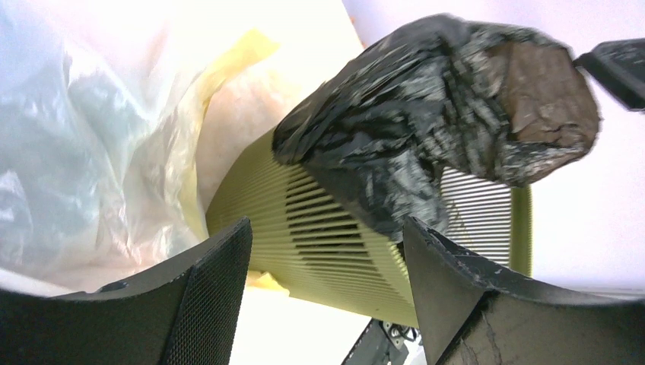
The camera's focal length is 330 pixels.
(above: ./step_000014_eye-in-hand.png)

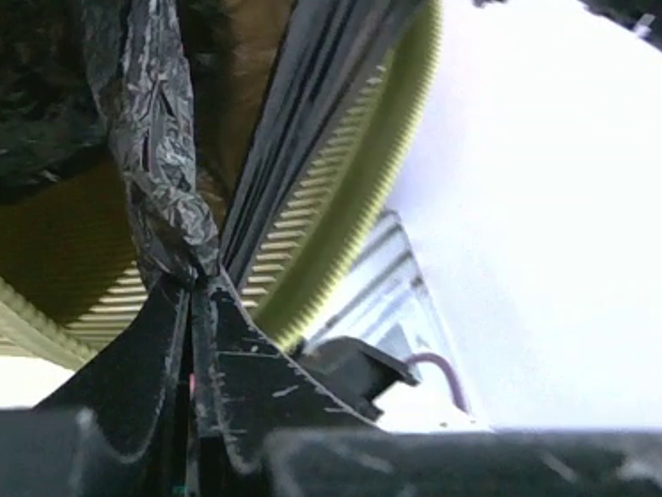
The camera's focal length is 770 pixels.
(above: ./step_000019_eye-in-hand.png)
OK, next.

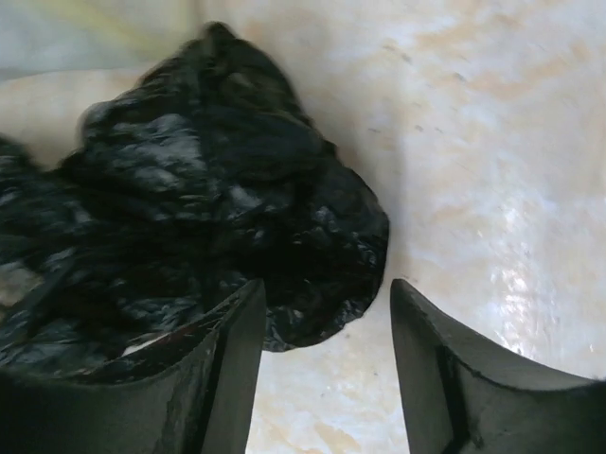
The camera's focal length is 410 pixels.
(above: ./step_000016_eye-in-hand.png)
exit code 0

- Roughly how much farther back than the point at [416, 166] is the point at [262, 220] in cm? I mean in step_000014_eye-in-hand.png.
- 12.0 centimeters
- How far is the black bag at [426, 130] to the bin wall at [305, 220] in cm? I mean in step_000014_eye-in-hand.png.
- 11.3 centimeters
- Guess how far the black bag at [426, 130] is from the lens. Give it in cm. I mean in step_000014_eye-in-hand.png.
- 19.2 centimeters
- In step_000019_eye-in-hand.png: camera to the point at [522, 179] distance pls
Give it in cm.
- 72.7 centimeters
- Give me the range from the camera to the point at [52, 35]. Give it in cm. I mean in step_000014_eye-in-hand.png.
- 14.8 centimeters
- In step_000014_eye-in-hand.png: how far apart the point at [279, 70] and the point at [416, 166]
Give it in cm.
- 42.4 centimeters
